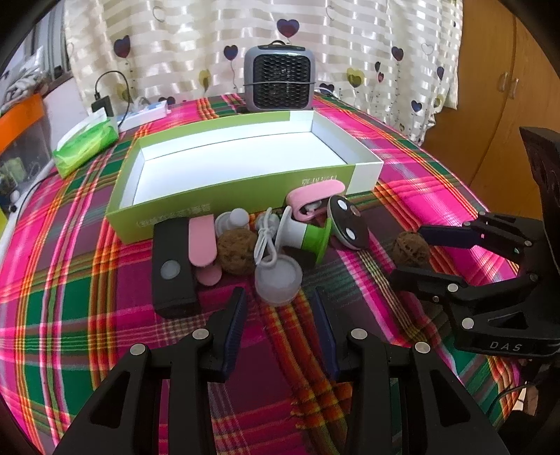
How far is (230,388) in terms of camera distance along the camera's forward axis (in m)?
0.092

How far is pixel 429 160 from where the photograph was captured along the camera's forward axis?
0.930ft

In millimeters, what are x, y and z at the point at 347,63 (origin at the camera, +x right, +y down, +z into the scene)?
(214, -555, 498)

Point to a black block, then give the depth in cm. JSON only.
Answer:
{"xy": [173, 271], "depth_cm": 11.2}

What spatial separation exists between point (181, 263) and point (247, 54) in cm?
33.6

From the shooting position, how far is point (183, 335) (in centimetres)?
10.8

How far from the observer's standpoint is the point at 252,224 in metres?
0.162

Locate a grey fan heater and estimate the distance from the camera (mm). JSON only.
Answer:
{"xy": [279, 81], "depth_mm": 280}

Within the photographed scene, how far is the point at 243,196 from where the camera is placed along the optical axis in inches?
6.09

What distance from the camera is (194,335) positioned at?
0.074 meters

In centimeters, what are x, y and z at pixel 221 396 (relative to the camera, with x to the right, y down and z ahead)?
(-3.1, 8.4, 8.8)

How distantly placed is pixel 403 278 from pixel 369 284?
2.5cm

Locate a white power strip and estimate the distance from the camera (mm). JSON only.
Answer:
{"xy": [144, 113], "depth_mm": 326}

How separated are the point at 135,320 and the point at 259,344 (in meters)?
0.083

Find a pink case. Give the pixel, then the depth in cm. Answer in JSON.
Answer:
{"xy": [315, 196], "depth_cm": 16.0}

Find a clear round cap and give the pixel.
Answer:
(278, 278)

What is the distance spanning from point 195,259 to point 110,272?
0.087 metres

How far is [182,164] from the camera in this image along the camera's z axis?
21.9 cm

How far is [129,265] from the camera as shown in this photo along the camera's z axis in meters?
0.135

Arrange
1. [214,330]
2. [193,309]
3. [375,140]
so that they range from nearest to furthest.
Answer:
1. [214,330]
2. [193,309]
3. [375,140]

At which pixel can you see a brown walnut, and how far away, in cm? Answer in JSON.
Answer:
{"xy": [236, 252], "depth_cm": 12.3}

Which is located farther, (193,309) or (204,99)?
(204,99)

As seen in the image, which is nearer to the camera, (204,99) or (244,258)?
(244,258)
